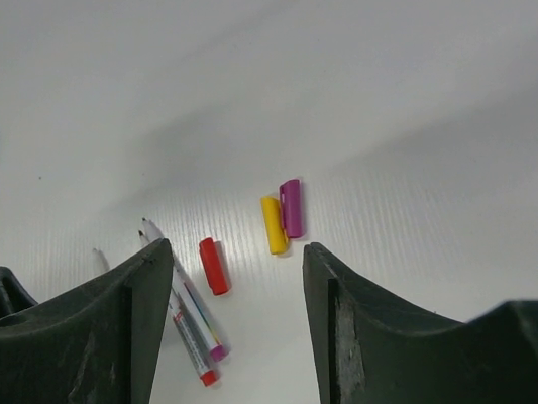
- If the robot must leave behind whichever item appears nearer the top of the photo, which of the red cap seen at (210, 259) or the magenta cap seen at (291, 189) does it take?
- the red cap
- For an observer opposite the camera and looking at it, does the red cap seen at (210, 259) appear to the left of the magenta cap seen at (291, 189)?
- no
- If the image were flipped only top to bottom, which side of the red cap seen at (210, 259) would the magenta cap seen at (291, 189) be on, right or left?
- right
